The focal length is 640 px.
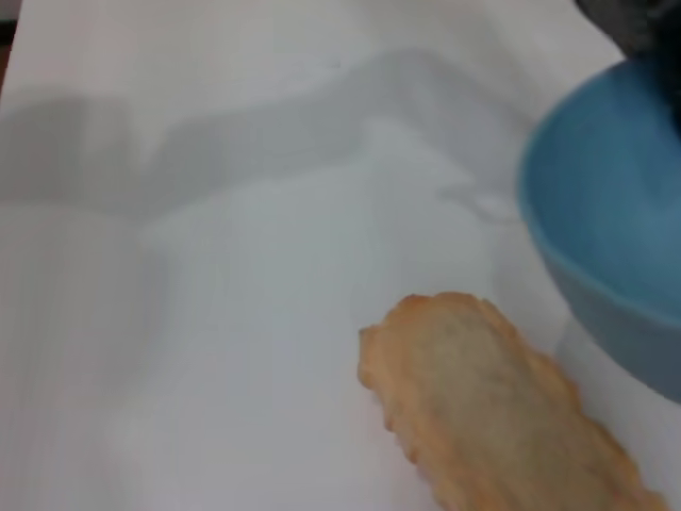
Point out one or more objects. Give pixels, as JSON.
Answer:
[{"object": "bread", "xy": [500, 416]}, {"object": "bowl", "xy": [613, 245]}]

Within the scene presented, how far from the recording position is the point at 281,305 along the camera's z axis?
1.005ft

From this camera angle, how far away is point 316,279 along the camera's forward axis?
316mm

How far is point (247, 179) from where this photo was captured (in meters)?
0.36

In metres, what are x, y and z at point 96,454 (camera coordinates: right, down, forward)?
(-0.101, 0.079, 0.260)

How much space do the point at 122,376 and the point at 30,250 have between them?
3.67 inches

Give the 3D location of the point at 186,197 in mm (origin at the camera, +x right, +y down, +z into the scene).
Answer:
(-87, -32, 350)

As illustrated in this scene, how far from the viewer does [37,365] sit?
0.28 metres

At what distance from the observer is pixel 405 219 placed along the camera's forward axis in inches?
13.44

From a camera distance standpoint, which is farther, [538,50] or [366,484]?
[538,50]

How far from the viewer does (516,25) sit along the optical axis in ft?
1.50

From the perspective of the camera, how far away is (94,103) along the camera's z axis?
0.40m

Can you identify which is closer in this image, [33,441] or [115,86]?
[33,441]

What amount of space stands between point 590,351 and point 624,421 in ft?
0.11

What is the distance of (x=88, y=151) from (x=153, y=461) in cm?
19.5

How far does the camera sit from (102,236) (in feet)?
1.09

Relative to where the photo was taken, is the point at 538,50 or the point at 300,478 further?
the point at 538,50

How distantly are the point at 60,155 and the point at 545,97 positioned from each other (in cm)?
29.3
